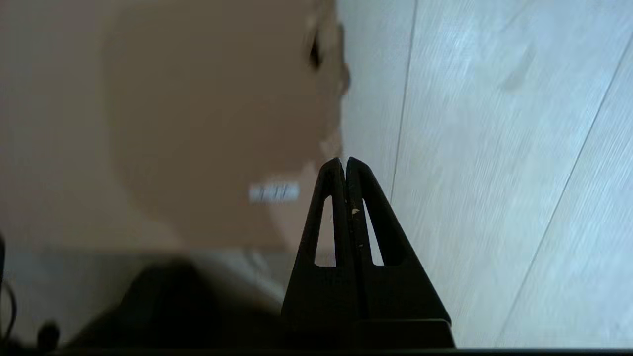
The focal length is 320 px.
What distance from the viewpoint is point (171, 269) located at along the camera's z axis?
0.510 meters

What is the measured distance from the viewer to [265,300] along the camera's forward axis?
1.797 feet

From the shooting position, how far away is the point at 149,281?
1.554 ft

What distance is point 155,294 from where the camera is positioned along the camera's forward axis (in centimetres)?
45.4

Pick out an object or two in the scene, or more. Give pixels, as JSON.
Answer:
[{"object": "box", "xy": [163, 119]}]

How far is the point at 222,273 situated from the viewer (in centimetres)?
53.1
